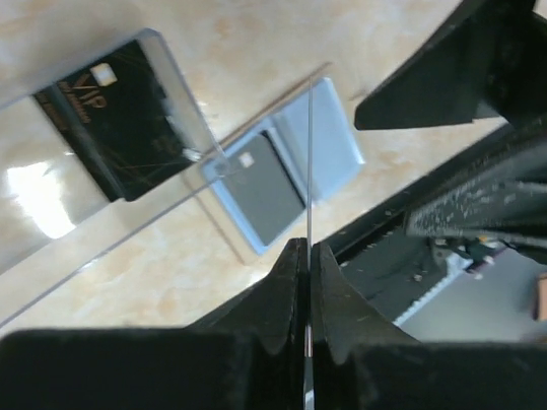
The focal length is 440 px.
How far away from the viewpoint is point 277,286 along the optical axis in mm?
102

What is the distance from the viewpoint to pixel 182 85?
0.312 metres

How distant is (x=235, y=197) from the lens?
34.8 cm

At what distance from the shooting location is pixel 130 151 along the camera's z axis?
27.7 centimetres

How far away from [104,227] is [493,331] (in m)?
0.601

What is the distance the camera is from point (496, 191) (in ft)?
0.464

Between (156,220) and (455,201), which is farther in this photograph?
(156,220)

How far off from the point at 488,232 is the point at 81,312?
27.8 centimetres

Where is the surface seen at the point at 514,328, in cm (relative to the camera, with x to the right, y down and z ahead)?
(39.3, 20.1, 68.7)

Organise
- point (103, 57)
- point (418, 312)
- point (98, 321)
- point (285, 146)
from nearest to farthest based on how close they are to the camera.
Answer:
point (103, 57), point (98, 321), point (285, 146), point (418, 312)

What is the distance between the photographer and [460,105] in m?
0.204

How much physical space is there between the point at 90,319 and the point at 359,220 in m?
0.258

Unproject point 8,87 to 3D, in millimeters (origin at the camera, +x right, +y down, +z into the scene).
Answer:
(-152, -68, 261)

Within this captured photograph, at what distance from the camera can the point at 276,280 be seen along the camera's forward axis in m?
0.106

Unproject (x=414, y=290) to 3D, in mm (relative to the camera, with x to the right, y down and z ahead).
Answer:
(169, 102, 513)

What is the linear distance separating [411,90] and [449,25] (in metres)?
0.031

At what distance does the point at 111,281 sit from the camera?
32.4cm

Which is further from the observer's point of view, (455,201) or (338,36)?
(338,36)

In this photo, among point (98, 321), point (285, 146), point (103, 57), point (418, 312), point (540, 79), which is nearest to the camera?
point (540, 79)

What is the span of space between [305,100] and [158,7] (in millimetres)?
132

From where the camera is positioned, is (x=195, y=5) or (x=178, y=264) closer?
(x=195, y=5)

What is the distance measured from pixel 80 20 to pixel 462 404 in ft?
0.983

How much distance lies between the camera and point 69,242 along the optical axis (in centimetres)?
30.2
